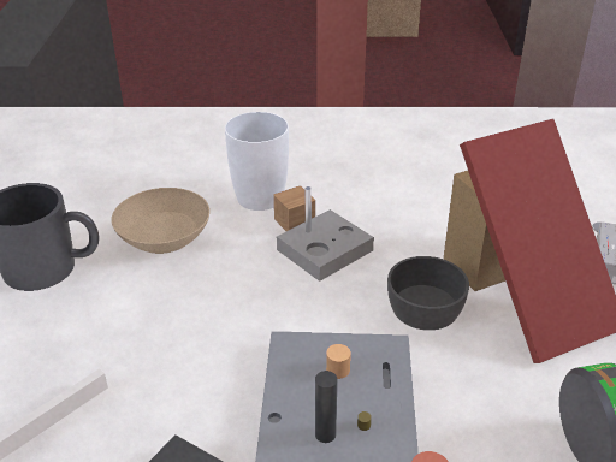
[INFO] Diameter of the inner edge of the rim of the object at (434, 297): 7.4 cm
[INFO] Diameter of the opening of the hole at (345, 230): 1.6 cm
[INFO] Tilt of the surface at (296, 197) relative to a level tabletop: 0 deg
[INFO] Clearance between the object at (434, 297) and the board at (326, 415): 2.4 cm
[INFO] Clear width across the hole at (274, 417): 1.1 cm
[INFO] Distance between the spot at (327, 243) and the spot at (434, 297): 12.9 cm
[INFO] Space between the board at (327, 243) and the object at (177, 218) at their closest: 7.8 cm
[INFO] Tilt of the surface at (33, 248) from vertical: 1 deg
